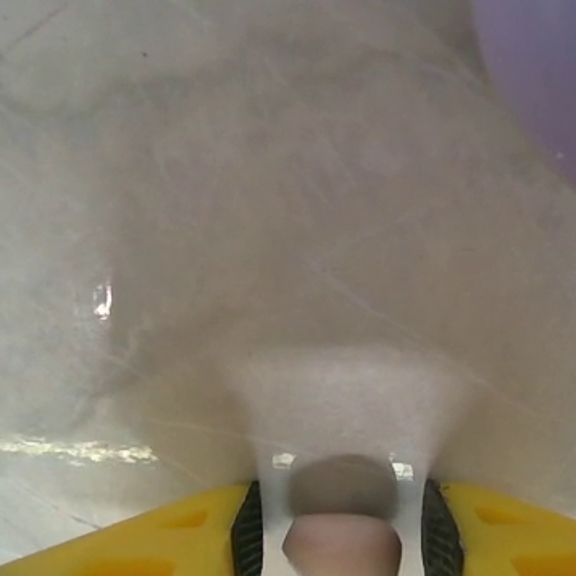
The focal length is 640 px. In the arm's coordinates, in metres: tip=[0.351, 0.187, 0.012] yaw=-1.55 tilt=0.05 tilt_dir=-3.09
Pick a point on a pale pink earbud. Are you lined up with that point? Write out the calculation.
Pale pink earbud: pixel (342, 555)
Spot straight below the gripper: (341, 515)
Gap right in the image ≈ 0.000 m
Gap up in the image ≈ 0.001 m
Image right, in the arm's axes = (cos(yaw), sin(yaw)) = (cos(-1.55), sin(-1.55)) = (0.021, -1.000)
Image up, in the arm's axes = (-sin(yaw), cos(yaw)) = (1.000, 0.021)
Move = gap right * image right + gap up * image up = 0.000 * (0.021, -1.000) + 0.001 * (1.000, 0.021) = (0.001, 0.000) m
Goal = tip + move = (0.351, 0.187) + (0.001, 0.000) = (0.352, 0.187) m
Distance to move = sqrt(0.001^2 + 0.000^2) = 0.001 m
Lined up (within 0.02 m)? 0.001 < 0.02, so yes
